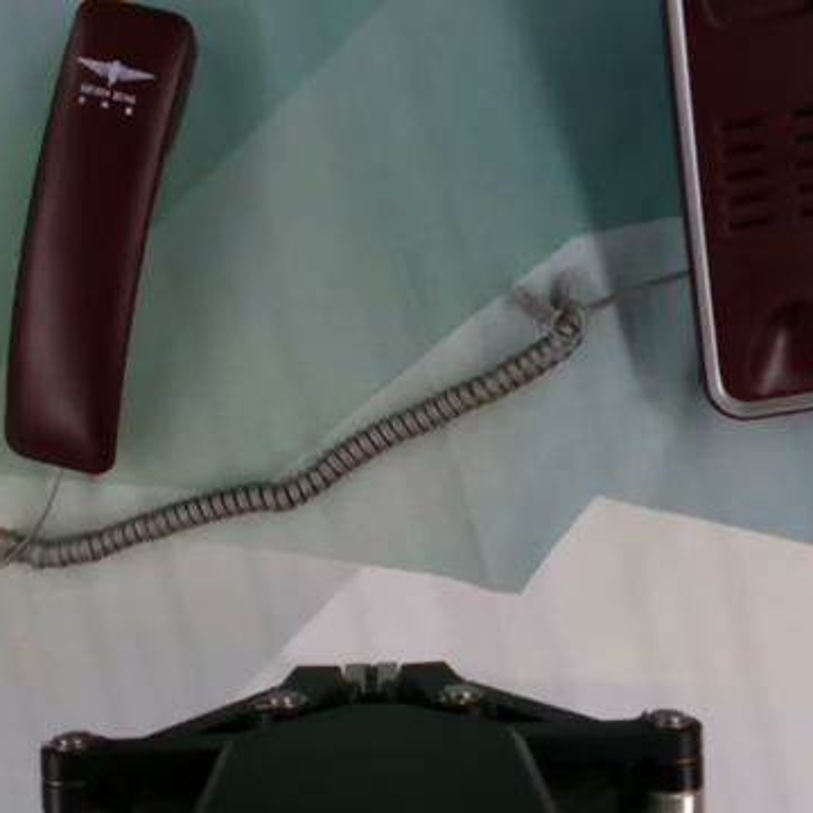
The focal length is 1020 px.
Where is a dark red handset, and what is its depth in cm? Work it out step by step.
Position in the image: (123, 89)
Edges: (29, 222), (144, 245)
Apparent span = sqrt((144 - 29)**2 + (245 - 222)**2) = 117 px
Actual span ~ 4.7 cm
Distance = focal length * actual span / apparent span = 1020 * 4.7 / 117 = 41.0 cm
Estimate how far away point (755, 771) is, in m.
0.444
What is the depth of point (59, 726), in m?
0.477
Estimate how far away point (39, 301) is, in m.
0.415
